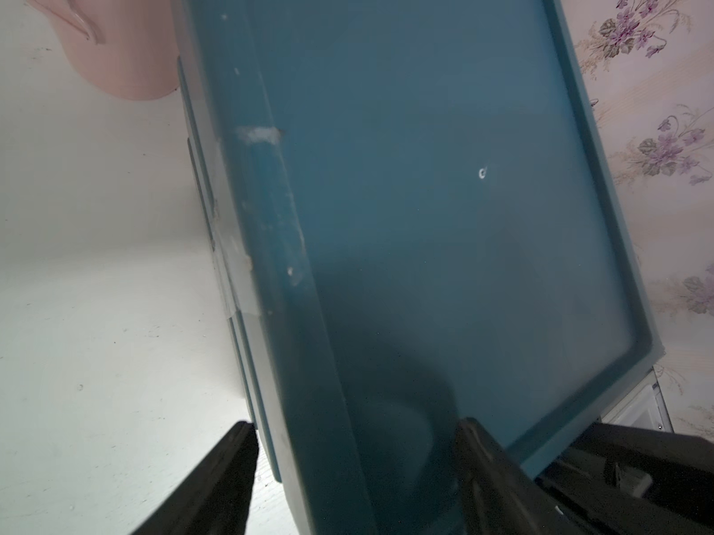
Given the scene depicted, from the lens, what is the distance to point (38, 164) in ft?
0.766

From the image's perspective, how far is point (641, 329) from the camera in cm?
16.6

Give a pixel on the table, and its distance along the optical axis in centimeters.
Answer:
[49, 278], 22.7 centimeters

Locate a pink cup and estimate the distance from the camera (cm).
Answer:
(119,50), 21.7 cm

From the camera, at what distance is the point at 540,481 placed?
121 mm

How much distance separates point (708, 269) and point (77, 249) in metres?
0.856

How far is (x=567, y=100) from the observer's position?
6.66 inches

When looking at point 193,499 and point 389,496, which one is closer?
point 193,499

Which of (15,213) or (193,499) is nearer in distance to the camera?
(193,499)

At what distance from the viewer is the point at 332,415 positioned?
0.268 ft

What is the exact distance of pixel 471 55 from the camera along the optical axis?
0.437 feet

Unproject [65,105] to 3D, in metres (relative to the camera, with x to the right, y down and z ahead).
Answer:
(-0.240, -0.125, 0.246)

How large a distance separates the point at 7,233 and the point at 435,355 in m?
0.313

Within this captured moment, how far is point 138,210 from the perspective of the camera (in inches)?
10.09

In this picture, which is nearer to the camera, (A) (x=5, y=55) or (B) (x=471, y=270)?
(B) (x=471, y=270)

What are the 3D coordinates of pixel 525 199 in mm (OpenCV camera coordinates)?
(79, -30, 140)

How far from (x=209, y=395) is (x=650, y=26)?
0.814m

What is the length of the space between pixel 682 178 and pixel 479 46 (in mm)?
620

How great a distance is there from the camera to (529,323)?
5.10 inches
